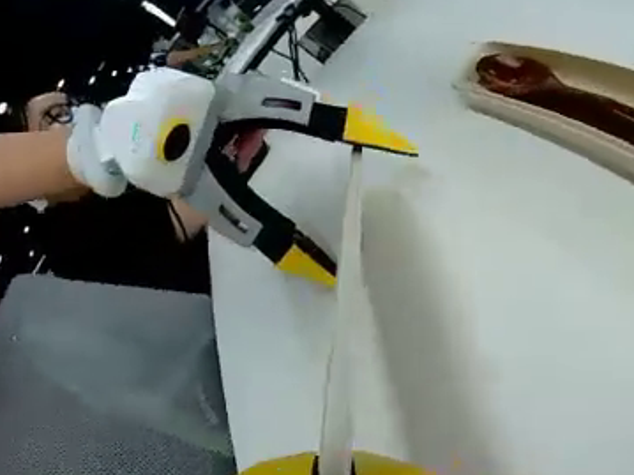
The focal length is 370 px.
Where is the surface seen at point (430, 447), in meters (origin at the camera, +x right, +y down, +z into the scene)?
(0.052, 0.094, 0.145)

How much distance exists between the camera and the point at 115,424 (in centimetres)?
27.6

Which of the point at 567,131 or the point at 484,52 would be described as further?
the point at 484,52

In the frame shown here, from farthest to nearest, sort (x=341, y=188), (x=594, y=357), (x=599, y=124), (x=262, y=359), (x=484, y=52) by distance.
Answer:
1. (x=341, y=188)
2. (x=262, y=359)
3. (x=484, y=52)
4. (x=599, y=124)
5. (x=594, y=357)

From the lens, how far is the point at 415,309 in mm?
196

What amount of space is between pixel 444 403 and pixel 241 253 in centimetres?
33.5

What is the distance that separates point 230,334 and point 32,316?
0.252m

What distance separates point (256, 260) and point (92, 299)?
0.222 meters

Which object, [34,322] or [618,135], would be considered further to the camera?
[34,322]

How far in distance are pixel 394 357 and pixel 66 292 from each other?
16.41 inches

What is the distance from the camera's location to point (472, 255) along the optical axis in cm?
18.5

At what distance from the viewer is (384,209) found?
0.266 metres

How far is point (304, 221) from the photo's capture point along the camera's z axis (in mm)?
355

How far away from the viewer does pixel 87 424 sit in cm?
26.3

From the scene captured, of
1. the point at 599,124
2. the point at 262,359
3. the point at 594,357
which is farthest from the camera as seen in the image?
the point at 262,359

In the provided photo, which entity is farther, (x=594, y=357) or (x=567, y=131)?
(x=567, y=131)

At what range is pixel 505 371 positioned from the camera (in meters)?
0.138

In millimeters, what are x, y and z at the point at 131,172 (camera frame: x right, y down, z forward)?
(-100, -38, 184)

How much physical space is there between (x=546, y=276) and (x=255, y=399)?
225 mm

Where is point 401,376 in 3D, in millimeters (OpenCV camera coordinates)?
(44, 71, 179)

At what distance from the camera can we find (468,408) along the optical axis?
142 millimetres

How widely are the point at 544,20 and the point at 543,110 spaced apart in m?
0.148

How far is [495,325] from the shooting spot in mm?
154
